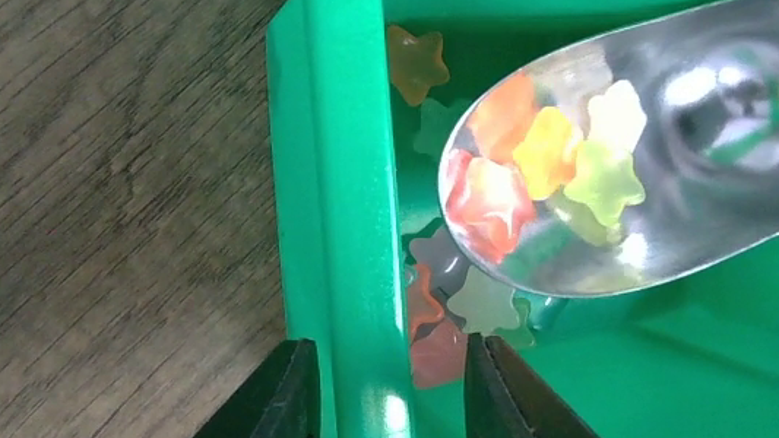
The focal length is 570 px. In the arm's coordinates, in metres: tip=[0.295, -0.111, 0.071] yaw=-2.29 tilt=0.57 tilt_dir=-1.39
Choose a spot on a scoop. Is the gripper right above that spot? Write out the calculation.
Scoop: at (662, 145)
Going straight down, the gripper lands at: (393, 372)
Offset right in the image ≈ 0.077 m
Offset up in the image ≈ 0.040 m
Image right, in the arm's axes = (cos(yaw), sin(yaw)) = (cos(-2.29), sin(-2.29)) = (-0.659, -0.752)
Image up, in the arm's axes = (-sin(yaw), cos(yaw)) = (0.752, -0.659)
Move = offset right × image right + offset up × image up = 0.077 × (-0.659, -0.752) + 0.040 × (0.752, -0.659) = (-0.021, -0.084) m
New position = tip + move = (0.295, -0.111) + (-0.021, -0.084) = (0.274, -0.195) m
Distance to move = √((-0.021)² + (-0.084)²) = 0.087 m
Lined up (within 0.02 m)? 0.087 ≥ 0.02, so no
